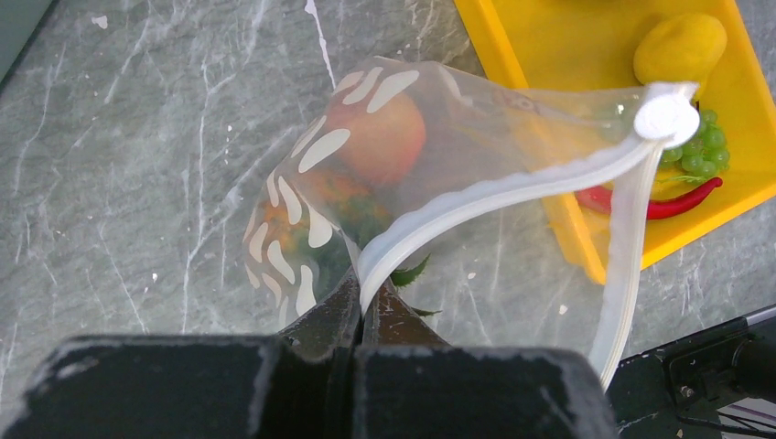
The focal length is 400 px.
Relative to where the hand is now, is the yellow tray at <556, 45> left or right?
right
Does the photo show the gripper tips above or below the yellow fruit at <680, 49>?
The gripper tips appear below the yellow fruit at <680, 49> in the photo.
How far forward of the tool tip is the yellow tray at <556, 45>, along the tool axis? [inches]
Looks like 12.6 inches.
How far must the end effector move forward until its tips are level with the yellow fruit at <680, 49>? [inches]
Looks like 11.0 inches.
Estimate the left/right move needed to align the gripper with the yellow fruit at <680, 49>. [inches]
It comes to 11.0 inches to the right.
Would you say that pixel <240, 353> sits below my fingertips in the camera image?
Yes.
